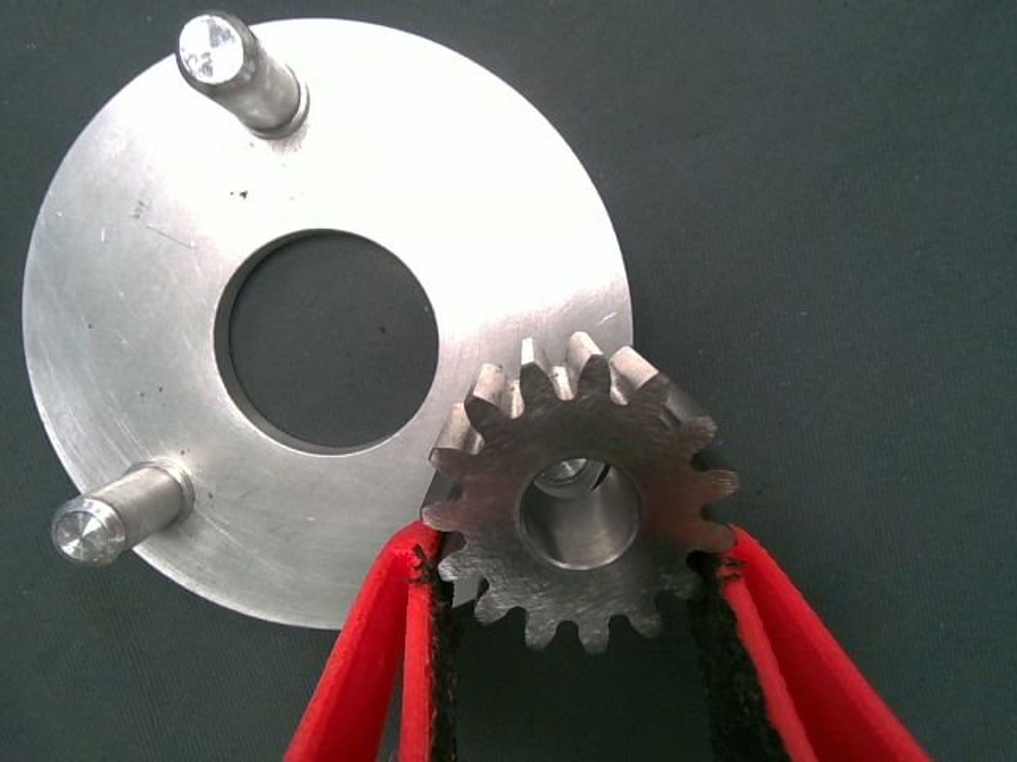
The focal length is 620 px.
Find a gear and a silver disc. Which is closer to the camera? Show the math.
Gear: at (612, 515), depth ~ 8.4 cm
Silver disc: at (418, 154), depth ~ 13.0 cm
Comparison: 8.4 < 13.0
Closer to the camera: gear
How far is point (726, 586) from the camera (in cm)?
7.6
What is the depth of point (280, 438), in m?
0.14
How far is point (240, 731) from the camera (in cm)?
15.4
